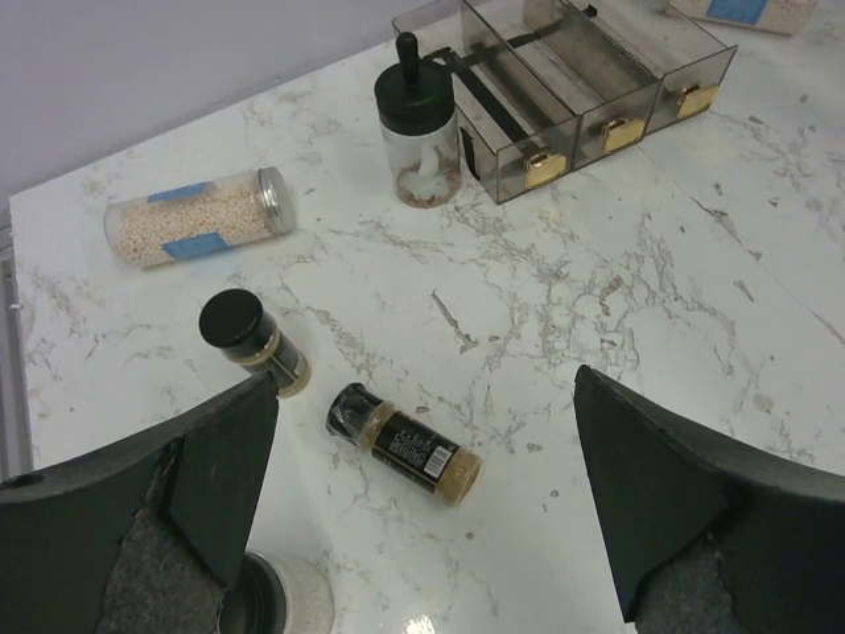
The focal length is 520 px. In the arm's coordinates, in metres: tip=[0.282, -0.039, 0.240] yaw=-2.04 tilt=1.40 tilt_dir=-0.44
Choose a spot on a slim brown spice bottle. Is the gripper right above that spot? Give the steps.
Slim brown spice bottle: at (403, 445)
Spot straight below the gripper: (475, 516)
Gap right in the image ≈ -0.043 m
Gap up in the image ≈ 0.039 m
Image right, in the arm's axes = (cos(yaw), sin(yaw)) = (cos(-2.04), sin(-2.04)) = (-0.452, -0.892)
Image up, in the arm's axes = (-sin(yaw), cos(yaw)) = (0.892, -0.452)
Move = gap right * image right + gap up * image up = -0.043 * (-0.452, -0.892) + 0.039 * (0.892, -0.452) = (0.054, 0.021) m
New position = tip + move = (0.282, -0.039) + (0.054, 0.021) = (0.336, -0.018) m
Distance to move = sqrt(0.054^2 + 0.021^2) = 0.058 m
Lined up (within 0.02 m)? 0.058 >= 0.02, so no
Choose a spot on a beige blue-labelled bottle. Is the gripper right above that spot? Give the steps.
Beige blue-labelled bottle: at (198, 218)
Spot straight below the gripper: (475, 516)
Gap right in the image ≈ -0.223 m
Gap up in the image ≈ 0.237 m
Image right, in the arm's axes = (cos(yaw), sin(yaw)) = (cos(-2.04), sin(-2.04)) = (-0.452, -0.892)
Image up, in the arm's axes = (-sin(yaw), cos(yaw)) = (0.892, -0.452)
Move = gap right * image right + gap up * image up = -0.223 * (-0.452, -0.892) + 0.237 * (0.892, -0.452) = (0.312, 0.092) m
New position = tip + move = (0.282, -0.039) + (0.312, 0.092) = (0.594, 0.053) m
Distance to move = sqrt(0.312^2 + 0.092^2) = 0.325 m
Lined up (within 0.02 m)? 0.325 >= 0.02, so no
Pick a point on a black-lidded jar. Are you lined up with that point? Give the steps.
Black-lidded jar: at (277, 600)
Spot straight below the gripper: (475, 516)
Gap right in the image ≈ -0.094 m
Gap up in the image ≈ -0.052 m
Image right, in the arm's axes = (cos(yaw), sin(yaw)) = (cos(-2.04), sin(-2.04)) = (-0.452, -0.892)
Image up, in the arm's axes = (-sin(yaw), cos(yaw)) = (0.892, -0.452)
Move = gap right * image right + gap up * image up = -0.094 * (-0.452, -0.892) + (-0.052) * (0.892, -0.452) = (-0.004, 0.107) m
New position = tip + move = (0.282, -0.039) + (-0.004, 0.107) = (0.278, 0.068) m
Distance to move = sqrt((-0.004)^2 + 0.107^2) = 0.107 m
Lined up (within 0.02 m)? 0.107 >= 0.02, so no
